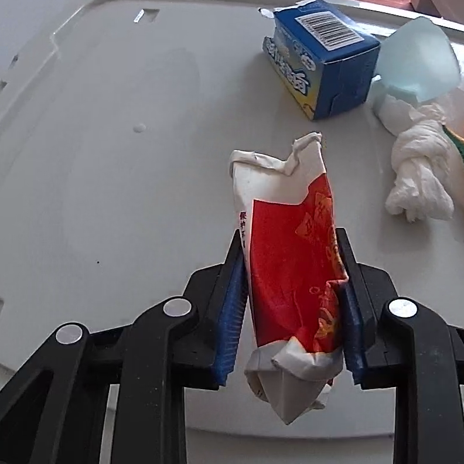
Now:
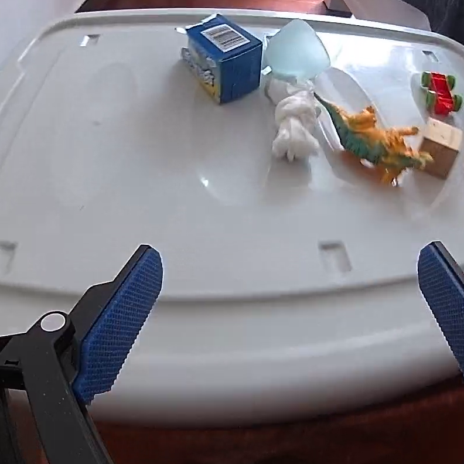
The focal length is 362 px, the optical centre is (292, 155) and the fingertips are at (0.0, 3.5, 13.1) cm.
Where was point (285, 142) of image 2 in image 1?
[413, 200]
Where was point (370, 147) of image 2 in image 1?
out of view
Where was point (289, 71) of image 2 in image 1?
[407, 86]
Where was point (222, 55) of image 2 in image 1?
[326, 54]
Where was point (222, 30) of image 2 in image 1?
[325, 19]
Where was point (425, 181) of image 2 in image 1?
out of view
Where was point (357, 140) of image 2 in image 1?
out of view
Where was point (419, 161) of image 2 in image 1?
out of view
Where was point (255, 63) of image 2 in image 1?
[367, 70]
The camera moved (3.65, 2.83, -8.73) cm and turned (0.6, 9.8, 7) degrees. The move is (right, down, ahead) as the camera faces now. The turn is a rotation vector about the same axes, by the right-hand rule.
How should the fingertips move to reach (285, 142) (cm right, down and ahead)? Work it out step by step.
In image 1: (413, 200)
Lens distortion: small
Without the rotation = (413, 200) rotated by (-0.6, -9.8, -7) degrees = (352, 191)
Disparity in x = 352 - 285 = 67 px
Pixels from centre = 352 - 292 = 60 px
Depth = (focal length × move right - pixels from centre × move ahead) / disparity = (362 × 3.65 - 60 × (-8.73)) / 67 = (1321.3 - (-523.8)) / 67 = 1845.1 / 67 = 27.5 cm
Right of the camera = (x - centre x) × depth / focal length = (285 - 292) × 27.5 / 362 = -0.5 cm
Down from the camera = (y - centre y) × depth / focal length = (142 - 155) × 27.5 / 362 = -1.0 cm
From the fingertips = (right, down, depth) - fingertips = (-0.5, -1.0, 27.5) - (0.0, 3.5, 13.1) = (-0.5, -4.5, 14.4) cm
Between the fingers? no
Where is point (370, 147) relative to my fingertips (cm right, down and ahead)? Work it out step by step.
In image 1: out of view, so can't triangulate
Depth ≈ 28.2 cm
Right of the camera = (x - centre x) × depth / focal length = (370 - 292) × 28.2 / 362 = 6.1 cm
Down from the camera = (y - centre y) × depth / focal length = (147 - 155) × 28.2 / 362 = -0.6 cm
From the fingertips = (right, down, depth) - fingertips = (6.1, -0.6, 28.2) - (0.0, 3.5, 13.1) = (6.1, -4.1, 15.1) cm
Between the fingers? no
